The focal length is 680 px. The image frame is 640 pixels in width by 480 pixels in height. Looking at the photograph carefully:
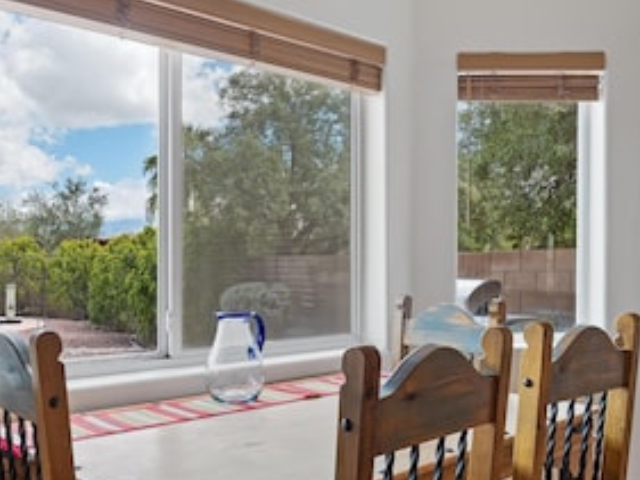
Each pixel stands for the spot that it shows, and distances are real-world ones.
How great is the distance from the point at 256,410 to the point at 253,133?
1020 mm

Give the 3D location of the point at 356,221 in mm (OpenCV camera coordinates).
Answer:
(133, -69, 2717)

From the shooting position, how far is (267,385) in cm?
217

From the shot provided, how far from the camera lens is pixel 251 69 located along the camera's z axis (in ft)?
7.66

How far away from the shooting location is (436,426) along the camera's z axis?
1.08 m

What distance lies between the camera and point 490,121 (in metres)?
2.87

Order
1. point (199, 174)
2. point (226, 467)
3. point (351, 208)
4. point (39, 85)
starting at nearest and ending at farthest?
point (226, 467)
point (39, 85)
point (199, 174)
point (351, 208)

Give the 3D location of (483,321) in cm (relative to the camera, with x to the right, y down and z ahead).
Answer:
(50, 26, 216)

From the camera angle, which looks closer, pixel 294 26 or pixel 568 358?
pixel 568 358

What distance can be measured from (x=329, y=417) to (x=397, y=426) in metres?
0.73

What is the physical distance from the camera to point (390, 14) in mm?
2717

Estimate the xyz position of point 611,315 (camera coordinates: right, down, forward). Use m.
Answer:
(1.14, 0.30, 2.81)

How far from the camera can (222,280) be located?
7.37 ft

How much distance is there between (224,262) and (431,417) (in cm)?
130

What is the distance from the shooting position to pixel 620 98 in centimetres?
285

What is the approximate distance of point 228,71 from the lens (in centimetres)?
230

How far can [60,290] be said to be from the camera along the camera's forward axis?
185 cm

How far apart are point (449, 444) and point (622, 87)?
1.92 meters

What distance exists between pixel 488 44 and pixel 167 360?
5.83ft

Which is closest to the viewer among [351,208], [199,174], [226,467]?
[226,467]

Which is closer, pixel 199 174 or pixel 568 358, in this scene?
pixel 568 358

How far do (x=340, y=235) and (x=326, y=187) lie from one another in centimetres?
20

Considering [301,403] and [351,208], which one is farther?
[351,208]
